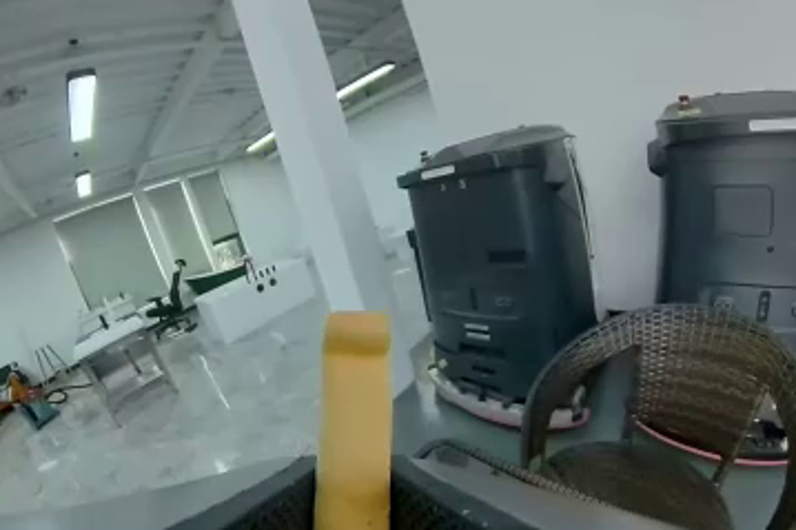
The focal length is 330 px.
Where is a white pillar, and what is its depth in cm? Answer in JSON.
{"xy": [300, 109], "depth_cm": 116.5}
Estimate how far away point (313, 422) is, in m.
2.05
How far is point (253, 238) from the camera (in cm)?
562.1
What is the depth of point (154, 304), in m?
5.20
